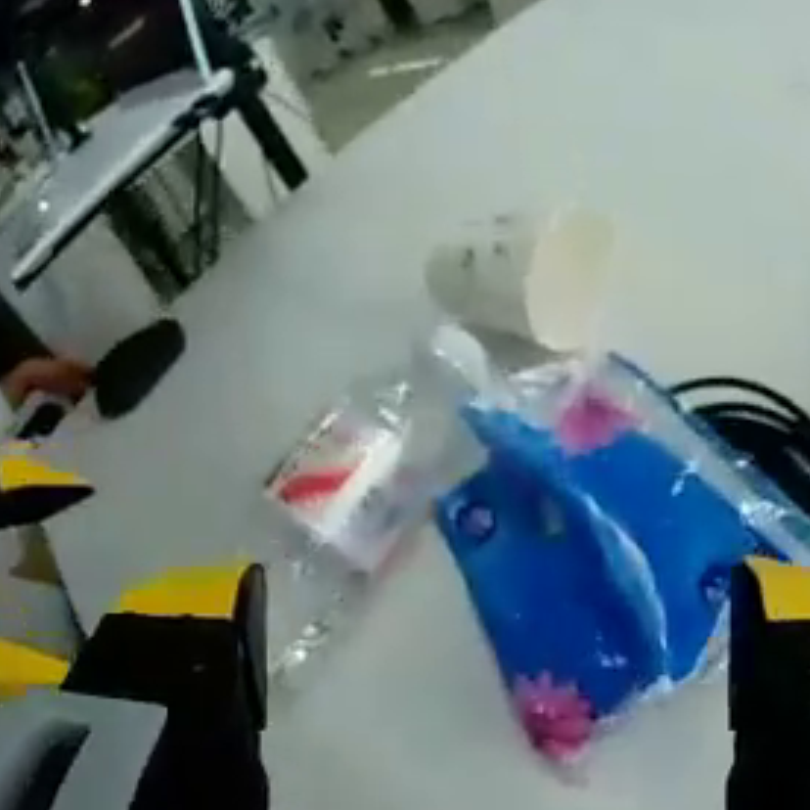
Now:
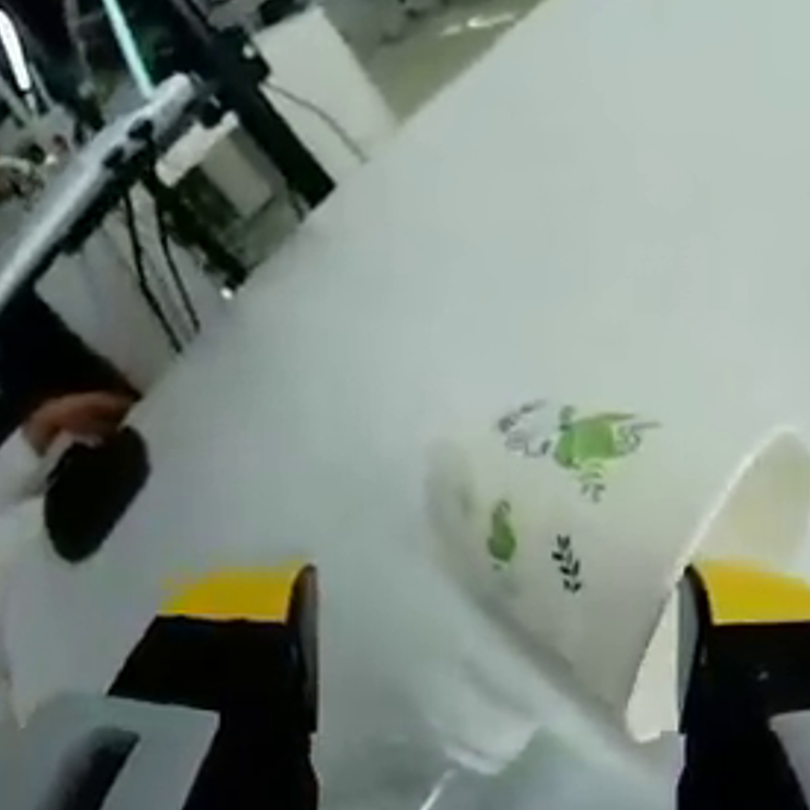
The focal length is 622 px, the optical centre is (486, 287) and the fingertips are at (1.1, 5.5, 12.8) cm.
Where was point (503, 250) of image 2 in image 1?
[449, 198]
